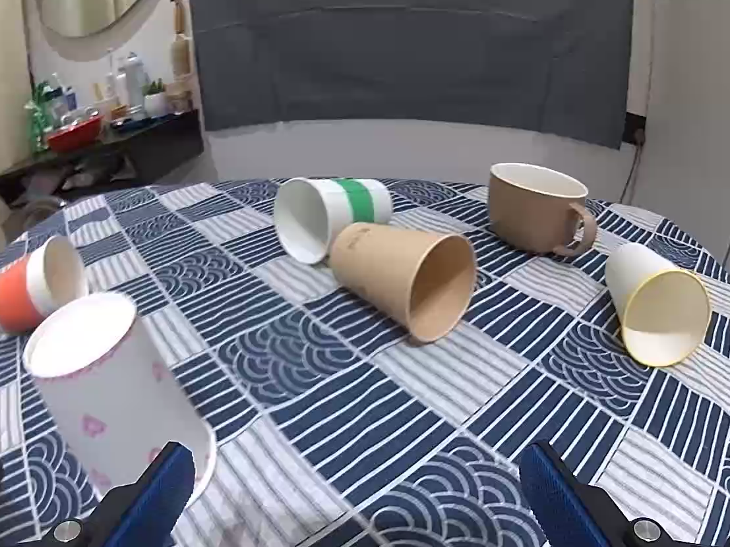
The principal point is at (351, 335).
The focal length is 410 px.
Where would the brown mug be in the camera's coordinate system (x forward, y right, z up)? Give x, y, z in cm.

[31.8, 16.4, 10.7]

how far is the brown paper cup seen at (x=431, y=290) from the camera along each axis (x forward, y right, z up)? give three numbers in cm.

[28.8, 5.8, 3.0]

